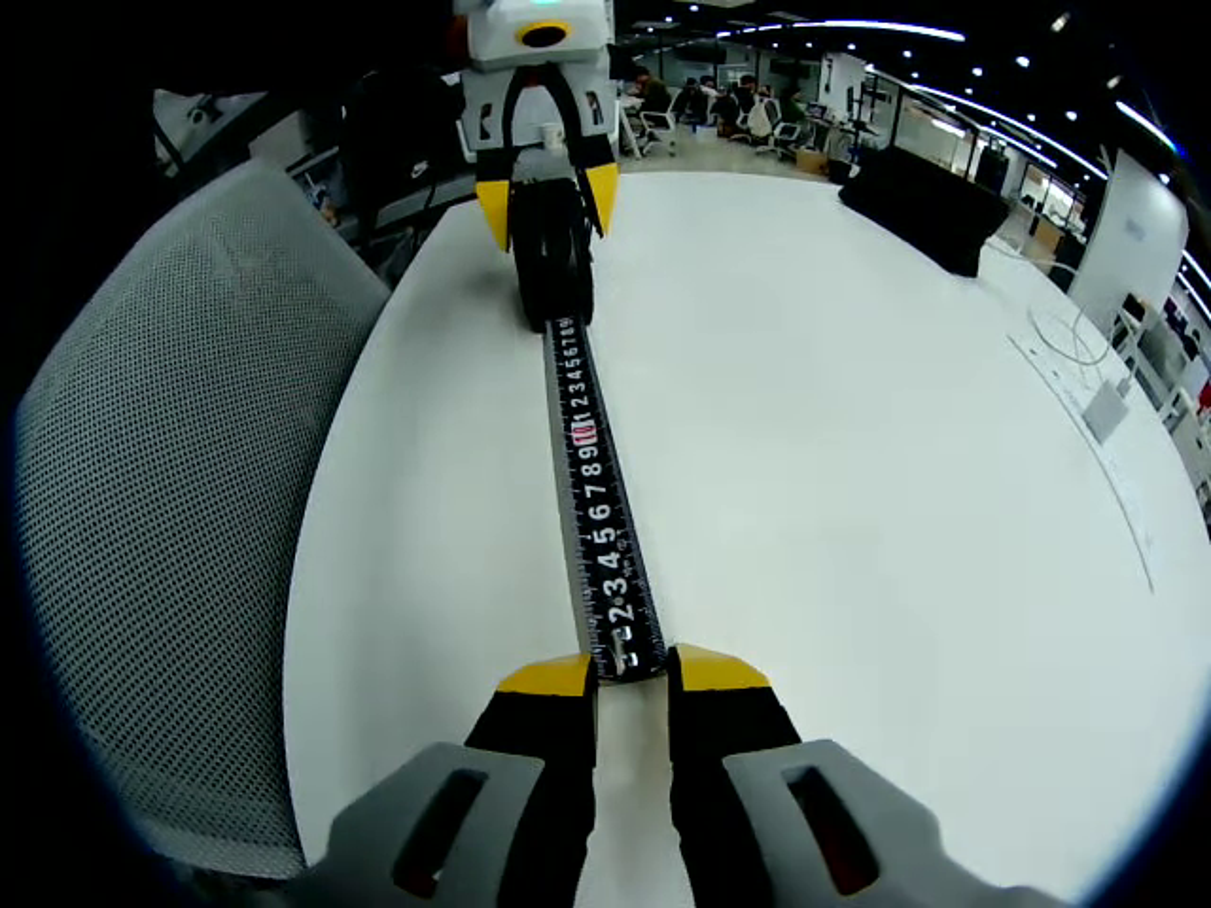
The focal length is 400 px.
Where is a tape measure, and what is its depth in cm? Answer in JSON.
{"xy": [612, 585], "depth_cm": 13.4}
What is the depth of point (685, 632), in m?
0.133
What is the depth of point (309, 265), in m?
0.220
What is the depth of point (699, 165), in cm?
293.4
